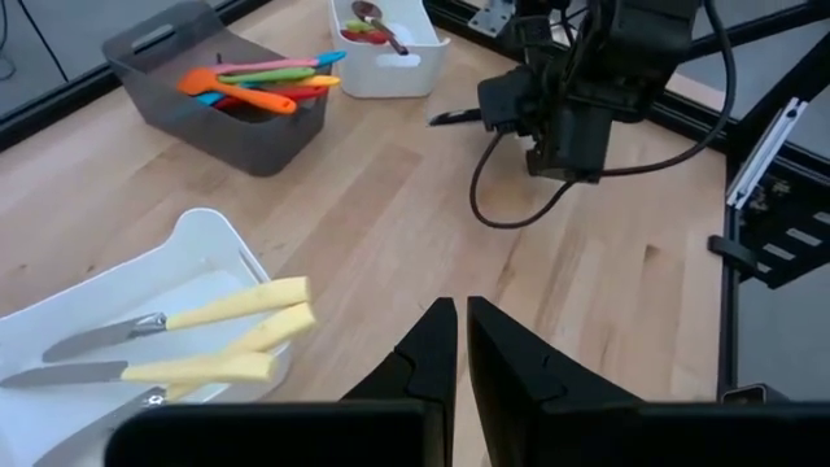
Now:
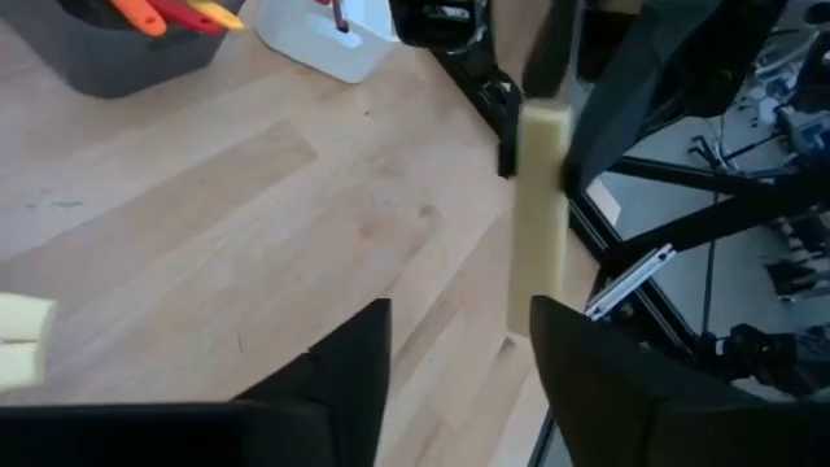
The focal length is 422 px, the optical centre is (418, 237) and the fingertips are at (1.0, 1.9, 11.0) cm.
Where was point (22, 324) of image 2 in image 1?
[295, 293]
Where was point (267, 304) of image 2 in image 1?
[429, 272]
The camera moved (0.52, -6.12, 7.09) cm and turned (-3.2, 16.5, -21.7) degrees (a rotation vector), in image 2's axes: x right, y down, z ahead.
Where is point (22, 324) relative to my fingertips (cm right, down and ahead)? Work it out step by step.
Match in image 1: (295, 293)
Lens distortion: small
Corrected for the turn = (295, 293) rotated by (3.2, -16.5, 21.7) degrees = (140, 195)
Shift in y = 195 - 324 = -129 px
Pixels from centre = 195 - 237 = -42 px
Depth = (focal length * move down - pixels from centre * move ahead) / shift = (422 * (-6.12) - (-42) * 7.09) / (-129) = (-2582.64 - (-297.78)) / (-129) = -2284.86 / (-129) = 17.7 cm
Right of the camera ≈ -16.8 cm
Down from the camera ≈ 3.7 cm
From the fingertips = (right, down, depth) - fingertips = (-16.8, 3.7, 17.7) - (1.0, 1.9, 11.0) = (-17.8, 1.8, 6.7) cm
Would the fingertips close on that exact spot? no
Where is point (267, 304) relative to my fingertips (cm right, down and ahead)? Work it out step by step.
Match in image 1: (429, 272)
Lens distortion: small
Corrected for the turn = (429, 272) rotated by (3.2, -16.5, 21.7) degrees = (298, 228)
Shift in y = 228 - 304 = -76 px
Pixels from centre = 228 - 237 = -9 px
Depth = (focal length * move down - pixels from centre * move ahead) / shift = (422 * (-6.12) - (-9) * 7.09) / (-76) = (-2582.64 - (-63.81)) / (-76) = -2518.83 / (-76) = 33.1 cm
Right of the camera = (x - centre x) * depth / focal length = (267 - 418) * 33.1 / 422 = -11.8 cm
Down from the camera = (y - centre y) * depth / focal length = (304 - 237) * 33.1 / 422 = 5.3 cm
From the fingertips = (right, down, depth) - fingertips = (-11.8, 5.3, 33.1) - (1.0, 1.9, 11.0) = (-12.8, 3.4, 22.1) cm
Would the fingertips close on that exact spot? no
